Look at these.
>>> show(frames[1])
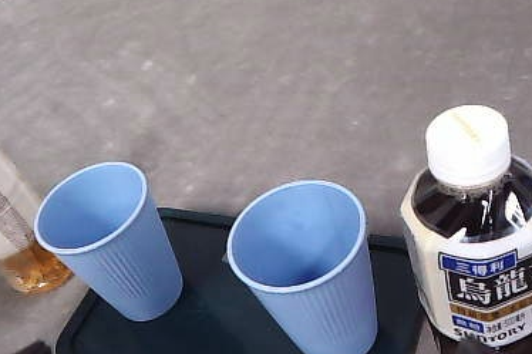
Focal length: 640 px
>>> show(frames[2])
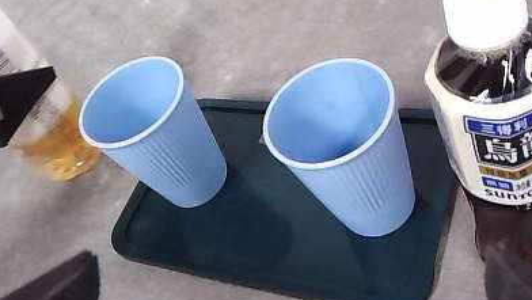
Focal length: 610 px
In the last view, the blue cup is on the left.
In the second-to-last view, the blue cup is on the left.
